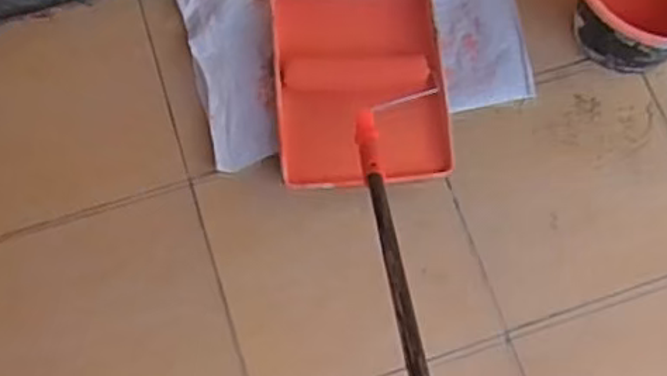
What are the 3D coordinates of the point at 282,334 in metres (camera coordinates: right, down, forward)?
(-0.079, 0.227, 1.223)

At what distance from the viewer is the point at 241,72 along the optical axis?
133.1 centimetres

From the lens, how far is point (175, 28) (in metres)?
1.377

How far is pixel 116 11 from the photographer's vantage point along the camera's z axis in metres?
1.391

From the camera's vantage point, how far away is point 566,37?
137.2cm

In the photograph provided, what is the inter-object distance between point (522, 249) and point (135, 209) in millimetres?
629

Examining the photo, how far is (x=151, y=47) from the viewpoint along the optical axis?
4.488 ft

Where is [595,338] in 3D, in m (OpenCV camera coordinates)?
(0.406, 0.233, 1.200)

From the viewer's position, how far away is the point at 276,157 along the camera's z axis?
1.298 m

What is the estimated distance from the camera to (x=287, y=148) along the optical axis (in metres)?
1.262

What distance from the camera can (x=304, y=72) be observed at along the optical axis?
51.35 inches

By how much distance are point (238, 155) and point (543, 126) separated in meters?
0.514

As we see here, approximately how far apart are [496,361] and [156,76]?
0.726 m

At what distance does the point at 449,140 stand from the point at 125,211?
21.22 inches

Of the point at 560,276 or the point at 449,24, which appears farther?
the point at 449,24

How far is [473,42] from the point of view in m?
1.352

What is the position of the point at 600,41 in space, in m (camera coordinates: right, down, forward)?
(0.440, -0.241, 1.275)

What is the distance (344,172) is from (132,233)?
1.161 ft

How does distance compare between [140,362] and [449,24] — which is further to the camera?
[449,24]

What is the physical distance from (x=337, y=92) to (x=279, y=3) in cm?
17.3

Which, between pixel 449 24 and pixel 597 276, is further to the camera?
pixel 449 24
